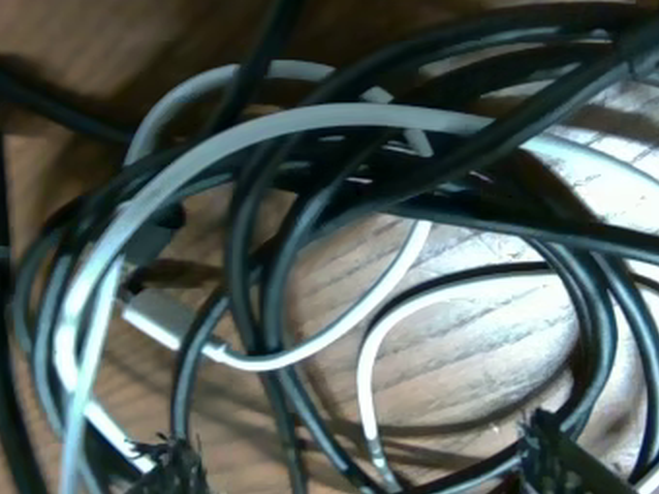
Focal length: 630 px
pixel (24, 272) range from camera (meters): 0.128
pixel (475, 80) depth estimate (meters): 0.095
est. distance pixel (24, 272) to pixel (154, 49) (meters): 0.052
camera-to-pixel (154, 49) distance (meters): 0.115
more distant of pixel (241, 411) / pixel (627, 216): pixel (241, 411)
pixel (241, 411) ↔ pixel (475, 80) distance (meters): 0.109
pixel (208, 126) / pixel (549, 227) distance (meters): 0.061
